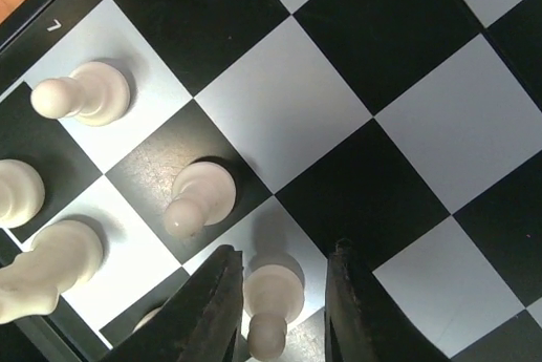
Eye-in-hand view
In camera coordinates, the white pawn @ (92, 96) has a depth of 9 cm.
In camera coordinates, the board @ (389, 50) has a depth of 10 cm.
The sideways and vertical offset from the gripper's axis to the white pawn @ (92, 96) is 4 cm left and 4 cm up.
